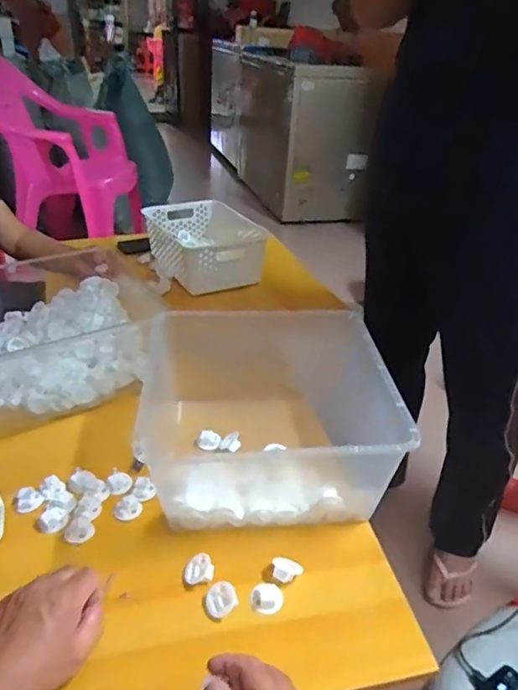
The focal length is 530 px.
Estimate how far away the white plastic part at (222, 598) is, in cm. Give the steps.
Edge pixels: (219, 581), (219, 621)
Physical span ≈ 4.1 cm
Apparent span = 621 - 581 = 40 px
Distance from the camera = focal length * physical span / apparent span = 530 * 4.1 / 40 = 54.3 cm
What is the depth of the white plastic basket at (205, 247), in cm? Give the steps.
Edge pixels: (148, 238), (268, 238)
Physical span ≈ 28.2 cm
Apparent span = 268 - 148 = 120 px
Distance from the camera = focal length * physical span / apparent span = 530 * 28.2 / 120 = 124.5 cm
